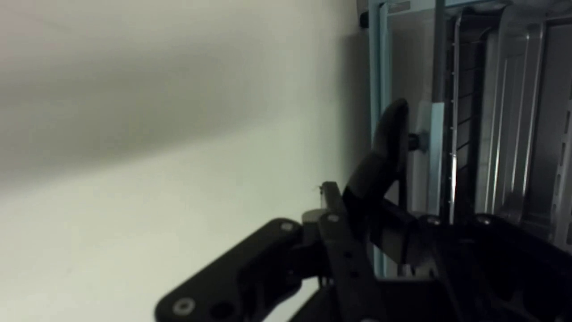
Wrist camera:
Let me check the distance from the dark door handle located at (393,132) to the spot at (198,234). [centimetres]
14.1 centimetres
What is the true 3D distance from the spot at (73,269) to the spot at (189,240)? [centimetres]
6.4 centimetres
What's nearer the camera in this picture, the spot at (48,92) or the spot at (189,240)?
The spot at (48,92)
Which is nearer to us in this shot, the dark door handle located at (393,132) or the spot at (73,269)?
The dark door handle located at (393,132)
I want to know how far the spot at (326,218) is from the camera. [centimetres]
12.8 centimetres
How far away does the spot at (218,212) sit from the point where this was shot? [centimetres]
22.5 centimetres
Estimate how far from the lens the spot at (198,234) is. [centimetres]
21.7 centimetres
